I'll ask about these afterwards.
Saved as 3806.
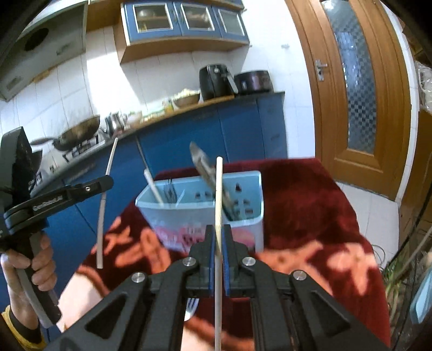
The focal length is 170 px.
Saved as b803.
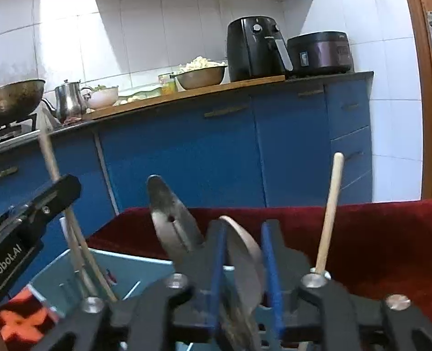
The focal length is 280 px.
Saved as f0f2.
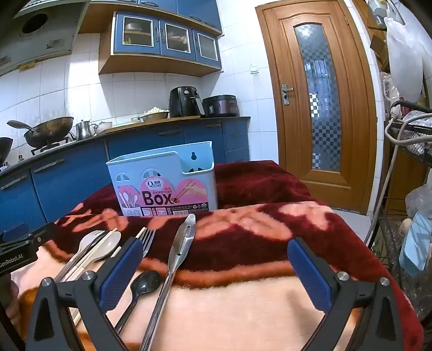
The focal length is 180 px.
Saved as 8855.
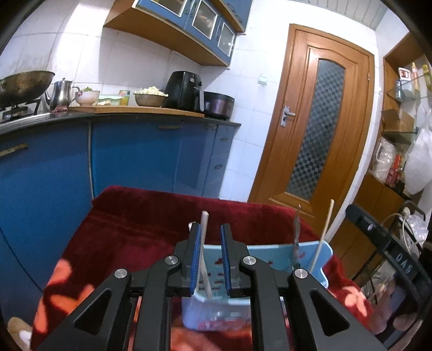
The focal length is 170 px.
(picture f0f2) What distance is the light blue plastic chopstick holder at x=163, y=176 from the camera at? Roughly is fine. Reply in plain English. The distance from the camera to the light blue plastic chopstick holder at x=163, y=176 is 11 inches.
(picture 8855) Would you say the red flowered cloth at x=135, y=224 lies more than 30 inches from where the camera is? No
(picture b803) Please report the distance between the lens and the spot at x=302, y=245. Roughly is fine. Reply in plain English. The image puts the spot at x=302, y=245 at a depth of 13 inches.
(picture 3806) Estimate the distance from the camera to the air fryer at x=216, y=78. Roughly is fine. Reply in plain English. From where the picture was taken, the air fryer at x=216, y=78 is about 39 inches away.
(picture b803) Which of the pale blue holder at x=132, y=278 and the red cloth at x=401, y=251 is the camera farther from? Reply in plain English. Of the pair the pale blue holder at x=132, y=278 and the red cloth at x=401, y=251, the one farther out is the red cloth.
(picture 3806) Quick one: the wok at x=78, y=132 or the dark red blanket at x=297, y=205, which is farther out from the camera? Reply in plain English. In terms of distance to the camera, between the dark red blanket at x=297, y=205 and the wok at x=78, y=132 the larger belongs to the wok.
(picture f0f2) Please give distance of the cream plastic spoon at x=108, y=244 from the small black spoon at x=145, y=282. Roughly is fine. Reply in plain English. The real-world distance between the cream plastic spoon at x=108, y=244 and the small black spoon at x=145, y=282 is approximately 4 inches.
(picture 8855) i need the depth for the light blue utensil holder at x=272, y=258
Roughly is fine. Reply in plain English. The depth of the light blue utensil holder at x=272, y=258 is 7 inches.
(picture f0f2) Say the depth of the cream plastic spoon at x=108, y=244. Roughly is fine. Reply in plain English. The cream plastic spoon at x=108, y=244 has a depth from the camera of 8 inches.
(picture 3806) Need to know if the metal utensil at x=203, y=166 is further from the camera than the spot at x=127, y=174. No
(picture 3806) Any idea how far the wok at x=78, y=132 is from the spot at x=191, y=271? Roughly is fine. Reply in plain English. The direct distance between the wok at x=78, y=132 and the spot at x=191, y=271 works out to 34 inches.
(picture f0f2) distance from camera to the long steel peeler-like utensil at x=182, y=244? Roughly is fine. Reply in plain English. The distance between the lens and the long steel peeler-like utensil at x=182, y=244 is 7 inches.
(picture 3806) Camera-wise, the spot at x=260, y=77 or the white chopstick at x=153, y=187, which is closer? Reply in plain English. Comparing the spot at x=260, y=77 and the white chopstick at x=153, y=187, the smaller distance from the camera belongs to the white chopstick at x=153, y=187.
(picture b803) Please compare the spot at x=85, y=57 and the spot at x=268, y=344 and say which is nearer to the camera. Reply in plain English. Checking the spot at x=85, y=57 against the spot at x=268, y=344, the one with less depth is the spot at x=268, y=344.
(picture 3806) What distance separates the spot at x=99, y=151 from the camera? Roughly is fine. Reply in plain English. The camera sees the spot at x=99, y=151 at a depth of 21 inches.
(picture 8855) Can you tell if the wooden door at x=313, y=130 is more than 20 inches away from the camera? Yes
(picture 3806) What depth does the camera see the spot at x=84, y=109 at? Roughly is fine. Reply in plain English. Looking through the camera, the spot at x=84, y=109 is about 30 inches away.
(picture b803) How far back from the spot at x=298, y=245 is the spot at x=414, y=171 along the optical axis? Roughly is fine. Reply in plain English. The additional distance from the camera to the spot at x=414, y=171, beyond the spot at x=298, y=245, is 32 inches.
